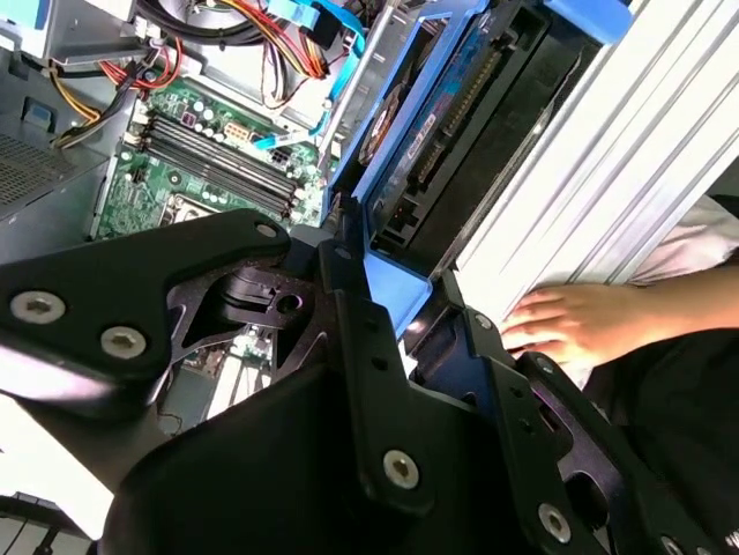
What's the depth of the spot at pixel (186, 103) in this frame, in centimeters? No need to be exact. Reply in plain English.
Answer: From the viewpoint of this photo, the spot at pixel (186, 103) is 38 cm away.
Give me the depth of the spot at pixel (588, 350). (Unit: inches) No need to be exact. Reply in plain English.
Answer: In this image, the depth of the spot at pixel (588, 350) is roughly 18 in.
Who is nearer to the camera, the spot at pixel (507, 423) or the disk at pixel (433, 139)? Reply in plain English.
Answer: Between the spot at pixel (507, 423) and the disk at pixel (433, 139), the one closer to the camera is the spot at pixel (507, 423).
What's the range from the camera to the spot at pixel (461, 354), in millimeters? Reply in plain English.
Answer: The spot at pixel (461, 354) is at a depth of 115 mm.
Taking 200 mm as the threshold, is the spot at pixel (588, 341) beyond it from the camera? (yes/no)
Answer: yes
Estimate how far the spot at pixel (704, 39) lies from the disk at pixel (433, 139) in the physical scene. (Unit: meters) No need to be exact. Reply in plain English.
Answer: The estimated distance from the spot at pixel (704, 39) to the disk at pixel (433, 139) is 0.42 m.
